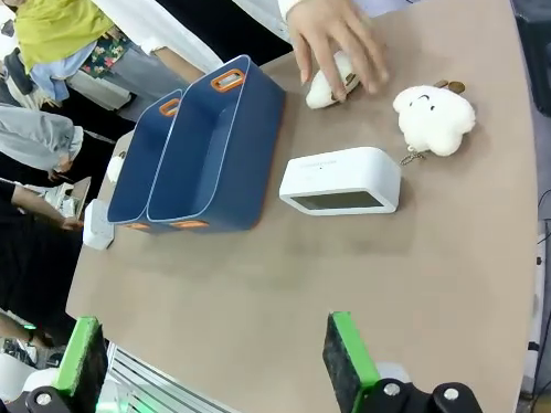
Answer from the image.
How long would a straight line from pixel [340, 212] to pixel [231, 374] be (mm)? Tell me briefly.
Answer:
Estimated: 270 millimeters.
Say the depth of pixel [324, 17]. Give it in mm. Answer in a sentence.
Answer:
Pixel [324, 17] sits about 462 millimeters away.
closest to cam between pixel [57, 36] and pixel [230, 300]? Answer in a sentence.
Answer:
Pretty sure it's pixel [230, 300].
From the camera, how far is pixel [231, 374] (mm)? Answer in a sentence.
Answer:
The depth is 523 millimeters.
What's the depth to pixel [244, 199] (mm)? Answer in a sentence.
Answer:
Pixel [244, 199] sits about 568 millimeters away.
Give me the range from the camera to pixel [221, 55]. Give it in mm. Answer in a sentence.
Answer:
I'd say 824 millimeters.
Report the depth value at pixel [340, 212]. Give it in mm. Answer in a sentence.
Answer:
I'd say 482 millimeters.
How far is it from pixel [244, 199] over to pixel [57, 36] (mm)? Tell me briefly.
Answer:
Estimated: 1955 millimeters.
